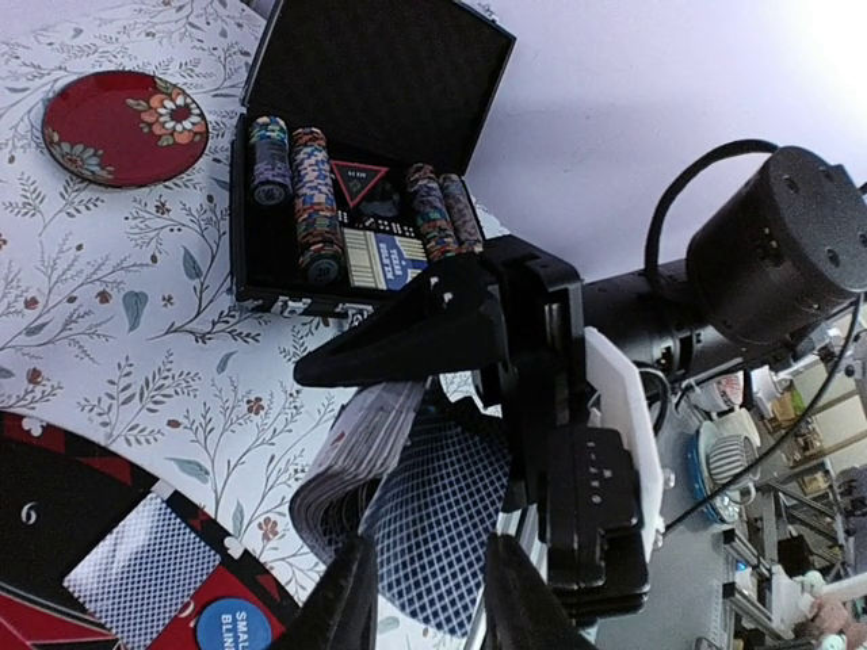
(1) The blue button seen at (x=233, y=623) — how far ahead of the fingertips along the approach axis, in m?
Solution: 0.059 metres.
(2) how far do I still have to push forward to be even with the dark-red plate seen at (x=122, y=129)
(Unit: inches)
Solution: 12.0 inches.
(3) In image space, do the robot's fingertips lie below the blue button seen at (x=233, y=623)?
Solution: No.
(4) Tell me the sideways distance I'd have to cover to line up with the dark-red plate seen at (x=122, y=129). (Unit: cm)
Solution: Left: 27.7 centimetres.
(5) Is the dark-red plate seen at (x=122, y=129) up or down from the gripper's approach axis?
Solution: Up.
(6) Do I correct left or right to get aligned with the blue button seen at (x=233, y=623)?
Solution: Left.
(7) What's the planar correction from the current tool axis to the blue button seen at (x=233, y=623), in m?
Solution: Left: 0.121 metres, then down: 0.177 metres.
